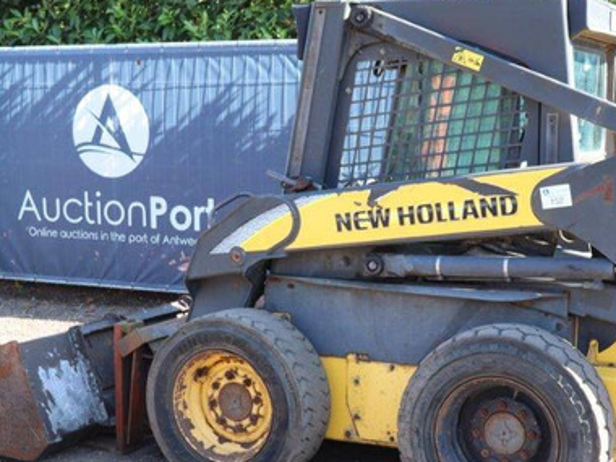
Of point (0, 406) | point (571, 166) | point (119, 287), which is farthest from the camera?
point (119, 287)

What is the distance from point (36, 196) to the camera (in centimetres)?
1114

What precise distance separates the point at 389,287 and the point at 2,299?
22.8ft

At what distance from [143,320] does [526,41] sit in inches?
102

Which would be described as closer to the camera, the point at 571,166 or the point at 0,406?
the point at 571,166

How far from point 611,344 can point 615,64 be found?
170 centimetres

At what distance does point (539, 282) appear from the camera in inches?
200

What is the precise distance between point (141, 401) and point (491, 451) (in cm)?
212

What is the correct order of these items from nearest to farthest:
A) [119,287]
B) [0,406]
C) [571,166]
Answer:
[571,166] < [0,406] < [119,287]

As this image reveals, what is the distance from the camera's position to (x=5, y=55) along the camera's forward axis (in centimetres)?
1122

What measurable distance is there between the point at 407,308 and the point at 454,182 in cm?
65

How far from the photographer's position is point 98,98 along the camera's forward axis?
35.3ft

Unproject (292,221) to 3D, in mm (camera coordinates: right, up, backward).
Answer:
(-71, 46, -5515)

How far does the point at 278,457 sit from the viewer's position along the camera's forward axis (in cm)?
538

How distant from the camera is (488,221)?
5028 millimetres

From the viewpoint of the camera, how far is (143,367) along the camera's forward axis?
621 cm

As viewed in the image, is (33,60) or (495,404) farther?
(33,60)

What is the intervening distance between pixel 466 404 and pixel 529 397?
0.31 m

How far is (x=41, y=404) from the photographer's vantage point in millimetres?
6003

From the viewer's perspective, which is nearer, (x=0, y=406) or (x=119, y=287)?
(x=0, y=406)

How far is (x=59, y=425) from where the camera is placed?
238 inches

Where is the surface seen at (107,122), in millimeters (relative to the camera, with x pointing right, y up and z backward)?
(-1810, 985, -10687)

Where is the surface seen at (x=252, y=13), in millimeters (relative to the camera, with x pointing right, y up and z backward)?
(-584, 2289, -12315)
